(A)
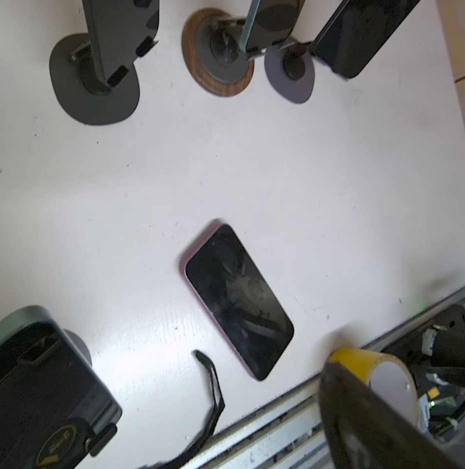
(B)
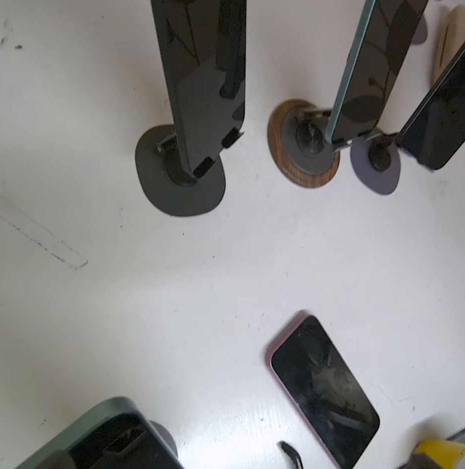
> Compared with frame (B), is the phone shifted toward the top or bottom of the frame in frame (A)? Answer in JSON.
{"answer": "top"}
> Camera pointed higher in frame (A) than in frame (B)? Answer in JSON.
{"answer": "no"}
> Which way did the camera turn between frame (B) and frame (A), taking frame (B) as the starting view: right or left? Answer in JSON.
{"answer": "right"}
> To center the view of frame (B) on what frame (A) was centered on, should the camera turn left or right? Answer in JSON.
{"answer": "right"}
